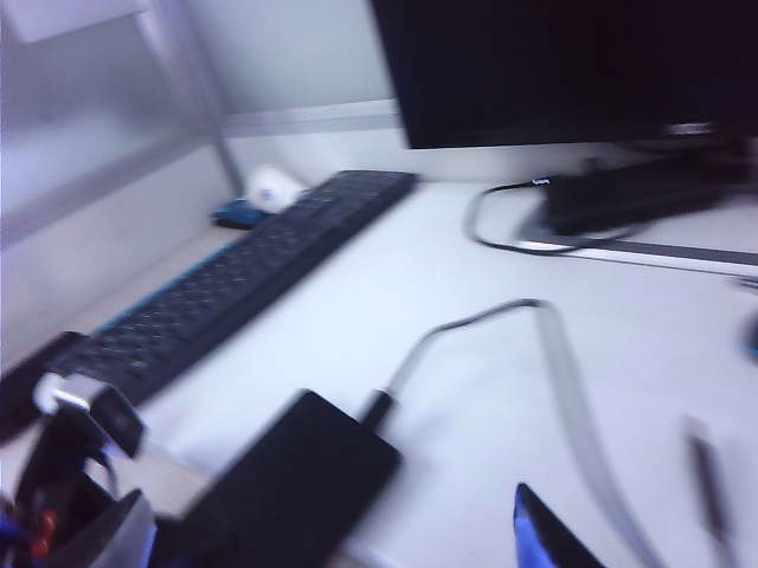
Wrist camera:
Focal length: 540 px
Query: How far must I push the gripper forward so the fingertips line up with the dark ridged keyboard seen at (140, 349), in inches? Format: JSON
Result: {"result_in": 12.5}
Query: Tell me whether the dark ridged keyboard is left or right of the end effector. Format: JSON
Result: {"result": "left"}
